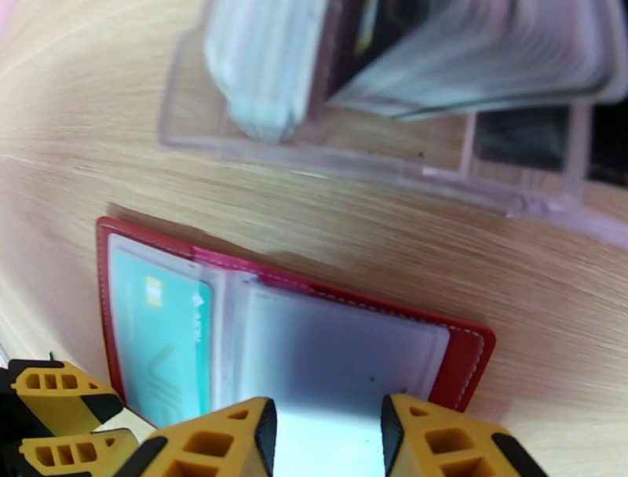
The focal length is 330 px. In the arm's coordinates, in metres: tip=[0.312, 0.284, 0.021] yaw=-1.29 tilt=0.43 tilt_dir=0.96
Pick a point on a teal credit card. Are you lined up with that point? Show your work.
Teal credit card: at (162, 307)
Spot straight below the gripper: (339, 395)
Error right in the picture ≈ -0.066 m
Error up in the picture ≈ 0.023 m
Picture right, in the arm's axes = (cos(yaw), sin(yaw)) = (cos(-1.29), sin(-1.29)) = (0.277, -0.961)
Picture up, in the arm's axes = (-sin(yaw), cos(yaw)) = (0.961, 0.277)
Move = error right × picture right + error up × picture up = -0.066 × (0.277, -0.961) + 0.023 × (0.961, 0.277) = (0.004, 0.070) m
New position = tip + move = (0.312, 0.284) + (0.004, 0.070) = (0.316, 0.354) m
Length of the move = √(0.004² + 0.070²) = 0.070 m
Lined up (within 0.02 m)? 0.070 ≥ 0.02, so no
